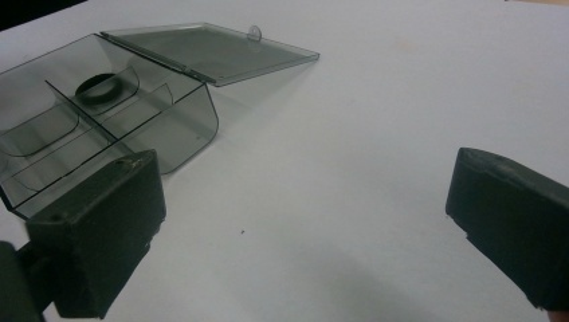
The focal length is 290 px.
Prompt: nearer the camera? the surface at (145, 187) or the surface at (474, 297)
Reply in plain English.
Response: Looking at the surface at (145, 187) and the surface at (474, 297), what sits nearer the lens is the surface at (145, 187).

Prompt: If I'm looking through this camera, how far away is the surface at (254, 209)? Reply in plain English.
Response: The distance from the camera to the surface at (254, 209) is 0.171 m.

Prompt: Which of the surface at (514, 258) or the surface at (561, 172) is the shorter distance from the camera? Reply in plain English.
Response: Measured from the camera, the closer of the surface at (514, 258) and the surface at (561, 172) is the surface at (514, 258).

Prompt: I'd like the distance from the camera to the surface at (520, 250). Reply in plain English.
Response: The distance between the camera and the surface at (520, 250) comes out to 0.065 m.

